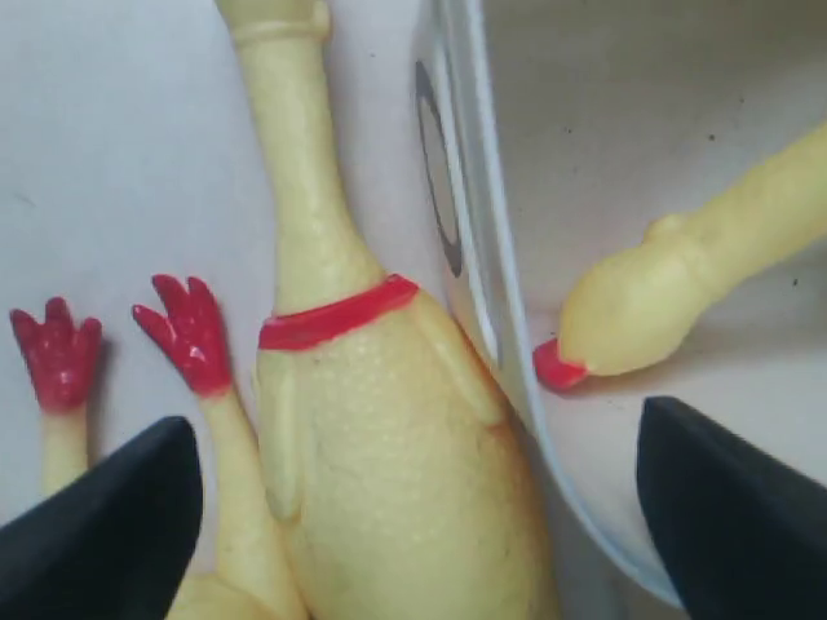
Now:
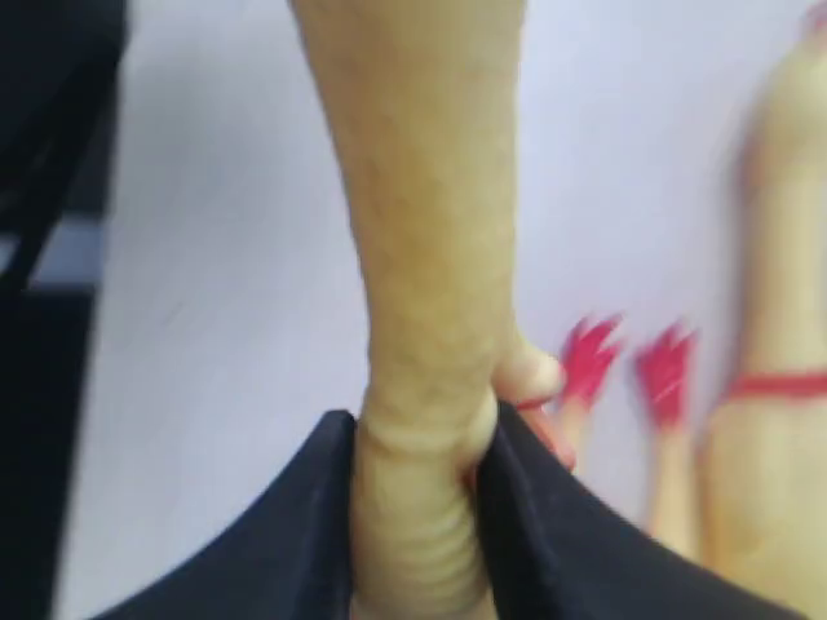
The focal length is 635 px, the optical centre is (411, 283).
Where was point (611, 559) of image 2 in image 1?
on the gripper
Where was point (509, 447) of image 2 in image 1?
on the gripper
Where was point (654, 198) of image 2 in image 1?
[94, 110]
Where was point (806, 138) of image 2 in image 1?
out of view
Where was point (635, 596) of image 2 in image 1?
on the gripper
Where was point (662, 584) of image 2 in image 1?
on the gripper
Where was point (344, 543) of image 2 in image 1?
on the gripper
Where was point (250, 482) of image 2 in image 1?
out of view
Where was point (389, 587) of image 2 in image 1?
out of view
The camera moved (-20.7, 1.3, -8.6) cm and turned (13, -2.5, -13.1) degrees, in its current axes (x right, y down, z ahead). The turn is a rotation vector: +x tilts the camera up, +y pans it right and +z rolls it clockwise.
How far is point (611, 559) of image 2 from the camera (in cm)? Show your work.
Match in image 1: it moves with the camera, so can't triangulate
Estimated depth ≈ 6.8 cm
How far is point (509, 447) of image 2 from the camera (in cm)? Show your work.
Match in image 1: it moves with the camera, so can't triangulate
Estimated depth ≈ 9.8 cm
